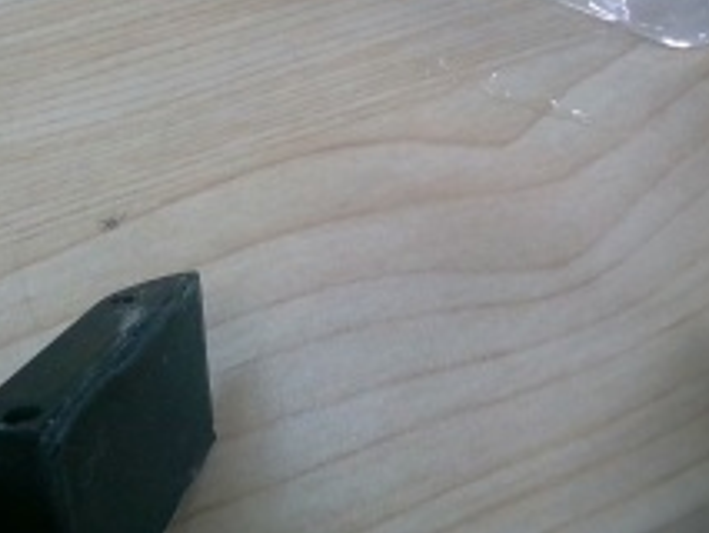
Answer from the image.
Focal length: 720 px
Depth-wise, which is further back, the spot at <171, 328> or the spot at <218, 201>? Use a full sentence.
=> Of the spot at <171, 328> and the spot at <218, 201>, the more distant from the viewpoint is the spot at <218, 201>.
Depth-wise, which is further back, the spot at <191, 458> or the spot at <31, 231>? Use a full sentence.
=> Of the spot at <191, 458> and the spot at <31, 231>, the more distant from the viewpoint is the spot at <31, 231>.
Estimate how far the spot at <191, 458> lies from the spot at <31, 231> in the physical scene. [centimeters] Use a full sentence.
=> Taking depth into account, the spot at <31, 231> and the spot at <191, 458> are 5.1 centimeters apart.
Tell me the distance from the camera to the spot at <674, 291>. [centimeters] Use a full sentence.
=> The spot at <674, 291> lies at roughly 10.8 centimeters from the camera.
Give the depth of the spot at <257, 518> relative to the camera. [centimeters] Use a full sentence.
=> In camera coordinates, the spot at <257, 518> has a depth of 9.7 centimeters.
